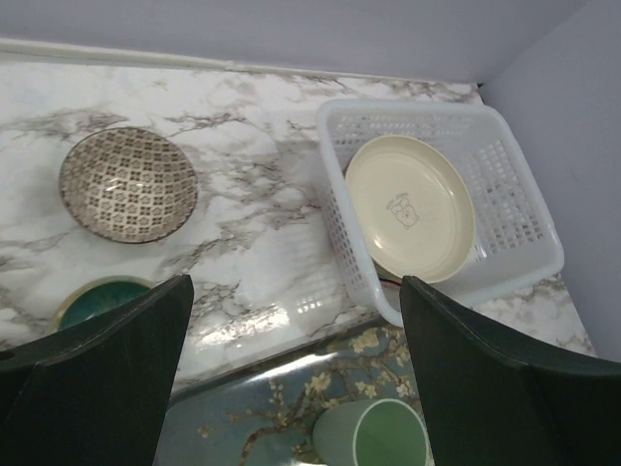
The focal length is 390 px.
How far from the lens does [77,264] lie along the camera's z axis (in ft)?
1.21

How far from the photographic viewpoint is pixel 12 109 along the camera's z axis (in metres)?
0.39

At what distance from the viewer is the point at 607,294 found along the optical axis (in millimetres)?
686

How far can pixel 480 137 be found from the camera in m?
0.61

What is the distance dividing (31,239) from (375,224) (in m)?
0.36

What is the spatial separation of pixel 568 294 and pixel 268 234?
0.58 m

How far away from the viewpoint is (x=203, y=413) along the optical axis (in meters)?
0.37

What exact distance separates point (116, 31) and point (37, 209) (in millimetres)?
226

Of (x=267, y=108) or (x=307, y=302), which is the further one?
(x=267, y=108)

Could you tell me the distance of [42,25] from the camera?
414mm

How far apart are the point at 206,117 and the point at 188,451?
1.212 feet

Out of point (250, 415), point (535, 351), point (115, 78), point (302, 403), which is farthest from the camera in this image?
point (115, 78)

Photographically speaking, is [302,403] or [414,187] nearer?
[302,403]

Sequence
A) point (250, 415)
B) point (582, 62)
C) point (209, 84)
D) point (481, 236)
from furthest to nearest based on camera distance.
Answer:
point (582, 62) > point (481, 236) > point (209, 84) > point (250, 415)

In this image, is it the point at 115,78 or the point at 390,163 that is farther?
the point at 390,163

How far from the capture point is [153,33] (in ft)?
1.52

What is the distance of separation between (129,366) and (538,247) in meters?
0.59

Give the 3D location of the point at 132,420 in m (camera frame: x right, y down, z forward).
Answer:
(-0.047, 0.050, 0.102)

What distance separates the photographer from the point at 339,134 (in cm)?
49.0

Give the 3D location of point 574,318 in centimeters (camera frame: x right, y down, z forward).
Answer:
(46.8, 15.1, 67.9)

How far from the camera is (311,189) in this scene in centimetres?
52.1

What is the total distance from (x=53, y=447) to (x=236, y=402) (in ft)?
1.12

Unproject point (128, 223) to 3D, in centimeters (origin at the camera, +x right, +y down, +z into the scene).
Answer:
(-18.3, -0.9, 39.2)
